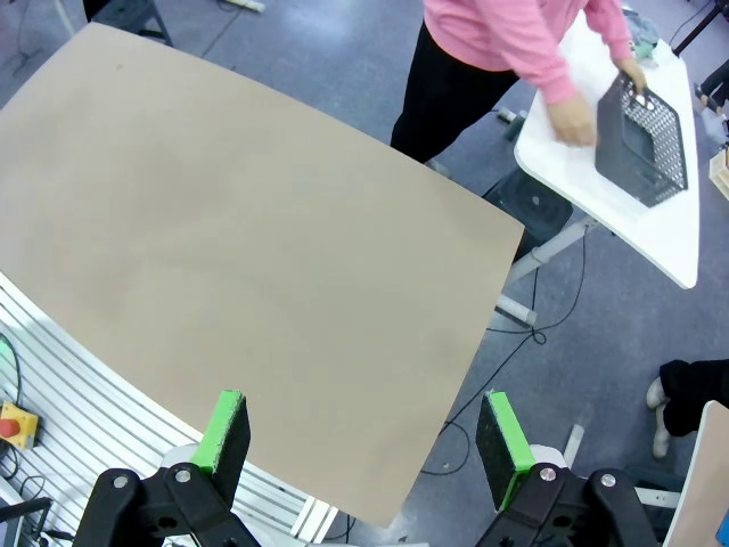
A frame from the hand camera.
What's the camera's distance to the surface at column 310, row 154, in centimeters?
73 centimeters.
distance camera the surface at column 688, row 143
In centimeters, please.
99 centimeters.
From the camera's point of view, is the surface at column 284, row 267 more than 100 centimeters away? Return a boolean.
False
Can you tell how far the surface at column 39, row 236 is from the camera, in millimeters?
594 millimeters.
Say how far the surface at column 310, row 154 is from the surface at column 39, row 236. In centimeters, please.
55 centimeters.
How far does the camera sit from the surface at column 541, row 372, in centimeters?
161 centimeters.
